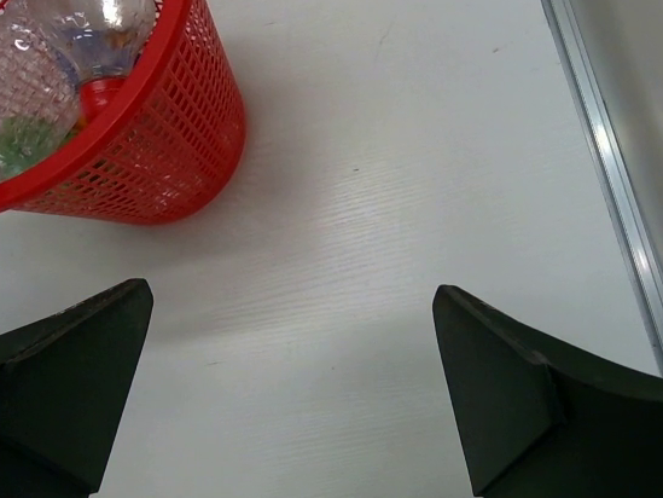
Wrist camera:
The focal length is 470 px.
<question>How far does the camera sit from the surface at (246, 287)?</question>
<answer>41.4 cm</answer>
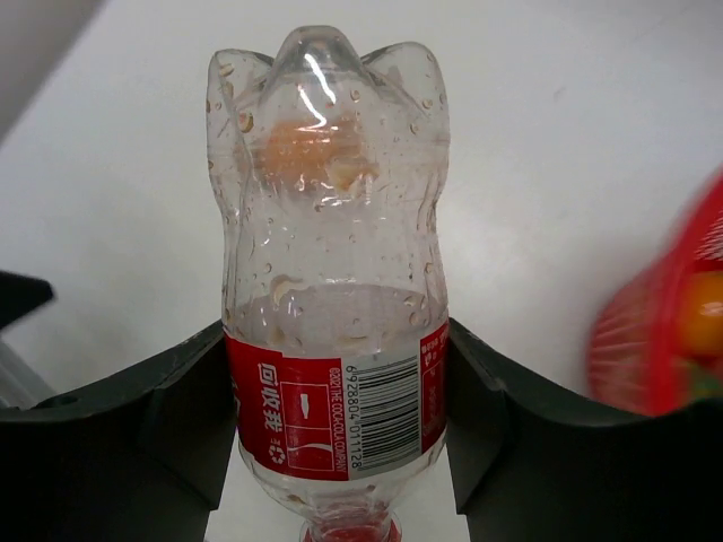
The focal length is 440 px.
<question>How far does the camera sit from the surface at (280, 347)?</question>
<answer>9.9 cm</answer>
